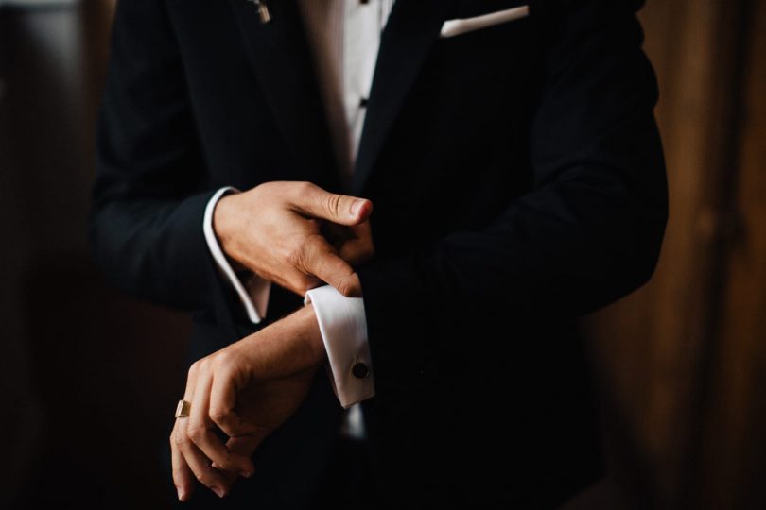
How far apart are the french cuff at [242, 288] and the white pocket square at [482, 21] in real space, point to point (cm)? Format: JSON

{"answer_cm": 30.8}

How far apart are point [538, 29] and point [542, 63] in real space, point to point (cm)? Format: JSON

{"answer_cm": 3.3}

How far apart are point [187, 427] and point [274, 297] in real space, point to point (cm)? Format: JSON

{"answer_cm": 18.3}

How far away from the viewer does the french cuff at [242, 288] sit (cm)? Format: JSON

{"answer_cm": 84.8}

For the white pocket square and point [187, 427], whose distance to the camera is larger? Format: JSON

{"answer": "white pocket square"}

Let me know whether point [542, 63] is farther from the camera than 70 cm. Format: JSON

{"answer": true}

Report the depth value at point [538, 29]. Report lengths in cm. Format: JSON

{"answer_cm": 89.2}

